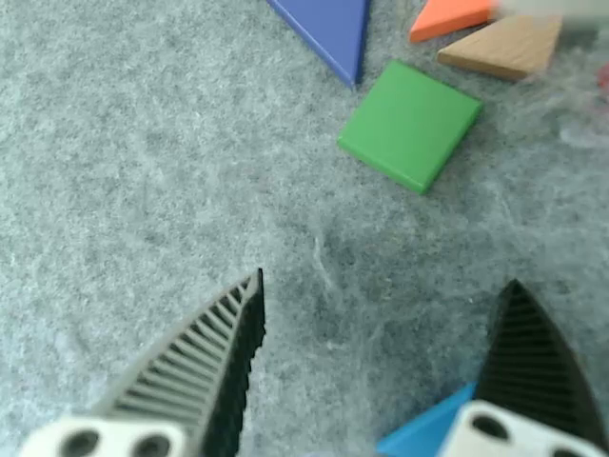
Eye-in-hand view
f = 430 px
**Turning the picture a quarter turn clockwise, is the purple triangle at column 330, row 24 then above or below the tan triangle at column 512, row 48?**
above

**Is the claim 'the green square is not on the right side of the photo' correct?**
no

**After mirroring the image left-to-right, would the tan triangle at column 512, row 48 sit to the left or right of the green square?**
left

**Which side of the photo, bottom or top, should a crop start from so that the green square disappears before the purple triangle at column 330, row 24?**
bottom

